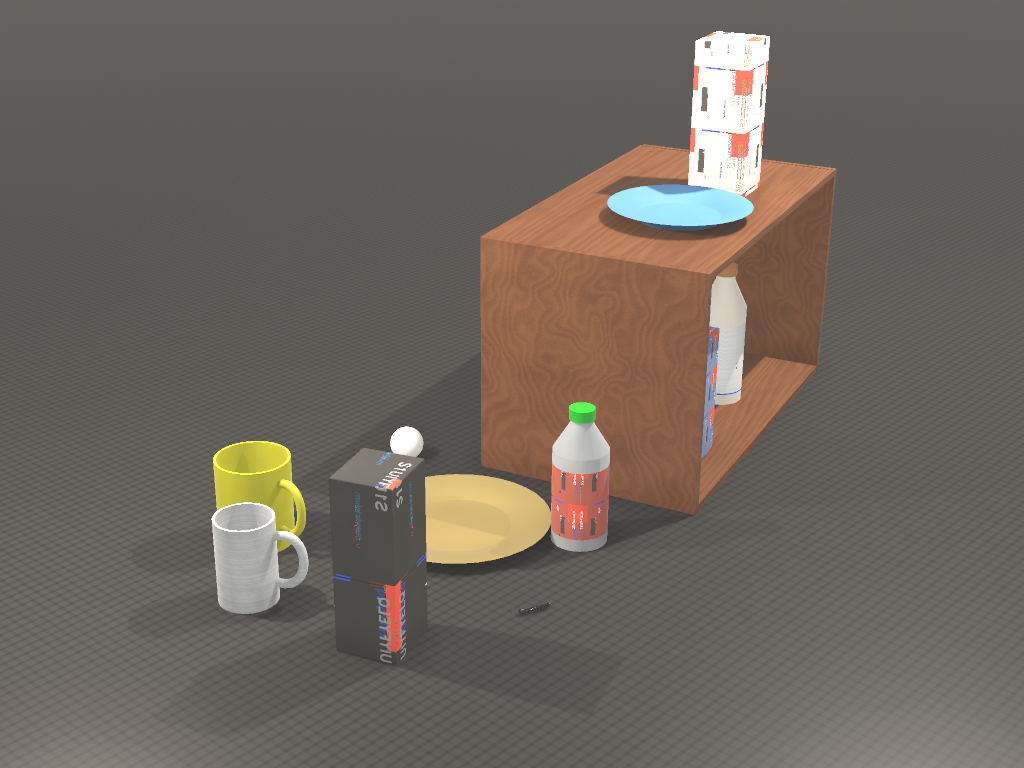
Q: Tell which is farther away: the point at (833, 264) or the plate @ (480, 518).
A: point at (833, 264)
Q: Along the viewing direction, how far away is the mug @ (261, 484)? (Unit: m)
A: 1.71
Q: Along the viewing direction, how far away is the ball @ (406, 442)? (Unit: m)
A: 1.95
